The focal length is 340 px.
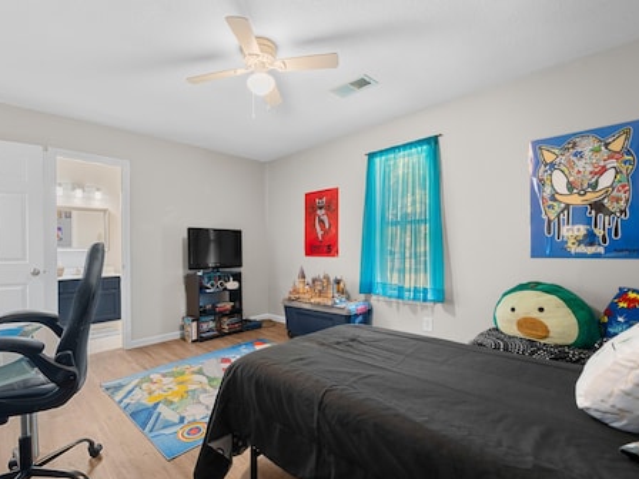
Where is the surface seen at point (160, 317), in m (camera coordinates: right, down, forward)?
(-2.00, 0.97, 3.99)

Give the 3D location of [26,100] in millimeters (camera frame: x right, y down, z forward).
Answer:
(-2724, -1286, 2902)

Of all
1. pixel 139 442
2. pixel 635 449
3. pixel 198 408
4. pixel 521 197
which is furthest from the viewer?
pixel 521 197

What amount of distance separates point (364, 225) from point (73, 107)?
324cm

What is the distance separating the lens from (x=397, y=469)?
103 centimetres

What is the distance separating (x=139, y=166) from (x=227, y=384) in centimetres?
324

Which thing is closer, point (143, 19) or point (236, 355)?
point (143, 19)

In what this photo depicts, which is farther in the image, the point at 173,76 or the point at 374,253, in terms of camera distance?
the point at 374,253

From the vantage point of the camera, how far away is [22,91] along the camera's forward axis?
274cm

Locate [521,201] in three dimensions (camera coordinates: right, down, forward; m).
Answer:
(1.67, -0.31, 2.98)

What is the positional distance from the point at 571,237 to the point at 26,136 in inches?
192

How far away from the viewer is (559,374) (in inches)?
59.5

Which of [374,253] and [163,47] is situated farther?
[374,253]

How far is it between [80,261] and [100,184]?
1.24 metres

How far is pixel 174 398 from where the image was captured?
98.4 inches

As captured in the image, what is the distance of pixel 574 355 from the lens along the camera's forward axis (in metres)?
2.28

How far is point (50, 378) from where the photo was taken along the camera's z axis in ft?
4.37

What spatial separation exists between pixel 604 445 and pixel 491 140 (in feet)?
8.86

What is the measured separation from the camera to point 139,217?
3.83 metres

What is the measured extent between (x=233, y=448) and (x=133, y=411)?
3.96 feet

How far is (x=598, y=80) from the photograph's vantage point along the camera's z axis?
2.67 meters

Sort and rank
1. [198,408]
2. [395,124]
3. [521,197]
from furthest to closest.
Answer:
[395,124]
[521,197]
[198,408]

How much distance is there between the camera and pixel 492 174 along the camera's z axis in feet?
10.3
